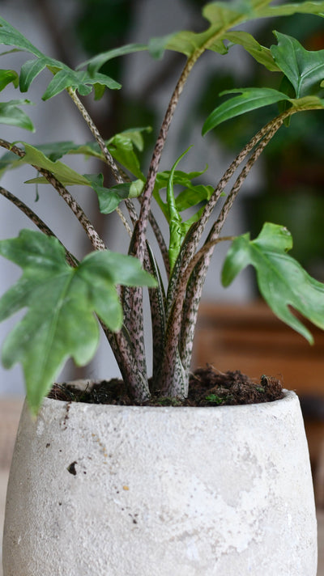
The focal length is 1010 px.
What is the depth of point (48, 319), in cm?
46.7
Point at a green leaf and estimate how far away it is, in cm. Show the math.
Position in the image: (173, 216)
Edge pixels: (172, 269), (189, 146)
Apparent span = √((189 - 172)² + (269 - 146)²) = 124 px
True span ≈ 7.5 cm
Depth = focal length · true span / apparent span = 1010 · 7.5 / 124 = 61.1 cm
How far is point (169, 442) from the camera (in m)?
0.503
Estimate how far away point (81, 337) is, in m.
0.458
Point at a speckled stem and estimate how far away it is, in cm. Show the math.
Position in the image: (185, 276)
Edge pixels: (164, 392), (280, 116)
Apparent span = √((280 - 164)² + (392 - 116)²) = 299 px
True span ≈ 16.8 cm
Depth = focal length · true span / apparent span = 1010 · 16.8 / 299 = 56.7 cm
